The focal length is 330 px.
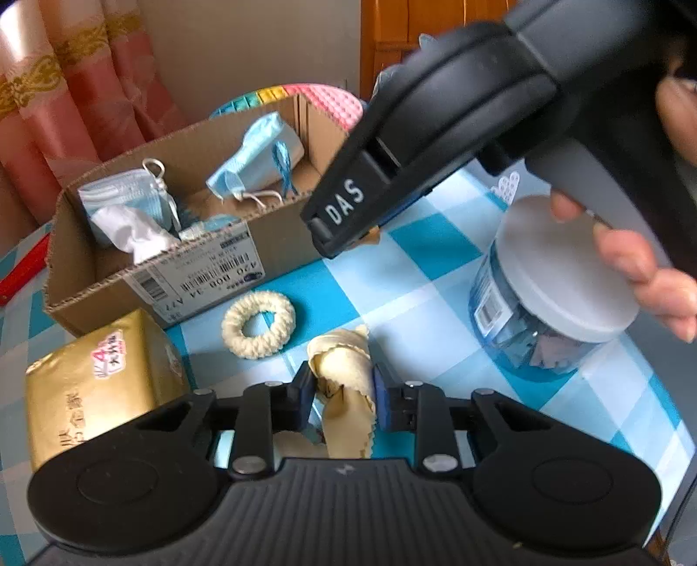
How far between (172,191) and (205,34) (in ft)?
2.67

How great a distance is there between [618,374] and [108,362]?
12.54 inches

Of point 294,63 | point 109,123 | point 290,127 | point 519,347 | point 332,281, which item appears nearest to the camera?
point 519,347

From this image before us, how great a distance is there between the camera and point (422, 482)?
5.5 centimetres

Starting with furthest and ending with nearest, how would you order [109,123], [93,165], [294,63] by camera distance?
[294,63] → [109,123] → [93,165]

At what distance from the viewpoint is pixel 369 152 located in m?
0.07

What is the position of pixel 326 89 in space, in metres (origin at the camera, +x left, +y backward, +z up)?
(0.026, -0.394, 0.289)

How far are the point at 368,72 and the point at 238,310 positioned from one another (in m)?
0.99

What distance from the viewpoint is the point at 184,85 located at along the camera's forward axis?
0.75 metres

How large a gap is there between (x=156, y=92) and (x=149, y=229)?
0.75 meters

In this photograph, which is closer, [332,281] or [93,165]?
[332,281]

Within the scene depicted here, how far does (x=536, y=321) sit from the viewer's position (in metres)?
0.14

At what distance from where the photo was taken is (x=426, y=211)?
26.2 cm

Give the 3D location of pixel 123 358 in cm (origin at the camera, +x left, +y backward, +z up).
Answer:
(10.0, -12.0, -3.0)

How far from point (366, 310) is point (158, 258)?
12.8 centimetres

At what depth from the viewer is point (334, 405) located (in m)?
0.13

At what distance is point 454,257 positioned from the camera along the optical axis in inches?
9.18

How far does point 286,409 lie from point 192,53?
1.03m

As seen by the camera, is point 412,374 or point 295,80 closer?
point 412,374

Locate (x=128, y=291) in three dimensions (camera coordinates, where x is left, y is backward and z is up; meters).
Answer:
(0.120, -0.152, 0.001)

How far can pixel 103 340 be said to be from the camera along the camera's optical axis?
0.410 feet

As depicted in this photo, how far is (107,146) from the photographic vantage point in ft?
1.24

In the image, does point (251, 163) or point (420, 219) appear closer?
point (251, 163)
